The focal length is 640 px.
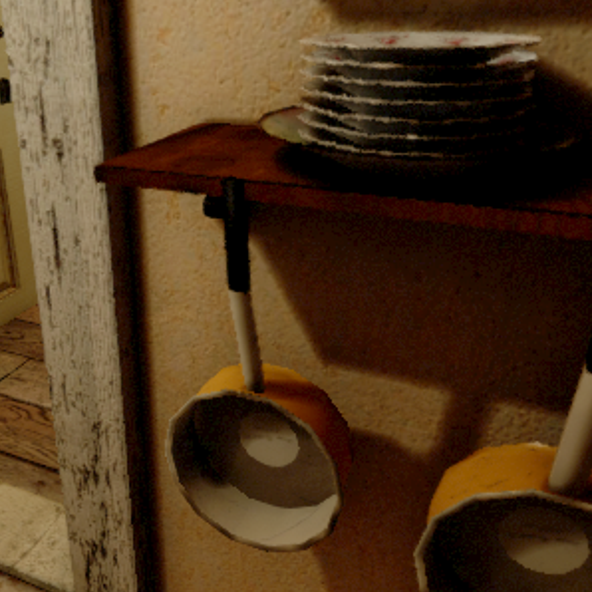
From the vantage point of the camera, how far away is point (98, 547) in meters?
1.39

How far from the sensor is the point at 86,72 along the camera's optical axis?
0.87 m

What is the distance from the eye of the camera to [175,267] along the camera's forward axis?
3.41 feet

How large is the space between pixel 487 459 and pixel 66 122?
0.78 meters

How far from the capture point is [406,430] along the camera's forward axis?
3.39 feet

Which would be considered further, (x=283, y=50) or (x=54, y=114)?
(x=54, y=114)

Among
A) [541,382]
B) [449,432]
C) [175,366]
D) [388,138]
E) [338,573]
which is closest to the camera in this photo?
[388,138]

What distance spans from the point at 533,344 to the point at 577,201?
0.36 meters

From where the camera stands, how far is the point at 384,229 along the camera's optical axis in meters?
0.91

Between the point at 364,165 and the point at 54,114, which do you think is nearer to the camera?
the point at 364,165

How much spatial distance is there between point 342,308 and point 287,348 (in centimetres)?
12

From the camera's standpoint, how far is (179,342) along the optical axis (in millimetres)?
1101

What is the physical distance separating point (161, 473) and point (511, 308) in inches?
28.6

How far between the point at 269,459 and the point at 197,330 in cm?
26

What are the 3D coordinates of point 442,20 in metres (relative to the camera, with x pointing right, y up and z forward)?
(0.17, 0.34, 0.78)

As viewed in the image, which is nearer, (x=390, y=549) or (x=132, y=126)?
(x=132, y=126)

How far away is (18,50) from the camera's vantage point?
949 mm

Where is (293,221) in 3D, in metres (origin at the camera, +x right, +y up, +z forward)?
(-0.01, 0.11, 0.94)

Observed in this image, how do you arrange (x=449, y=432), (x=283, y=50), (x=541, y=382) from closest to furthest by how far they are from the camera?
(x=283, y=50) < (x=541, y=382) < (x=449, y=432)

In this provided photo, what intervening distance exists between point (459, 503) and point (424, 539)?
0.07 metres

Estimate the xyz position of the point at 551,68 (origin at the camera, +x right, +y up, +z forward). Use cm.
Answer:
(29, 27, 77)

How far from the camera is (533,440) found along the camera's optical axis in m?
0.98

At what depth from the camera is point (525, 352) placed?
0.92 meters
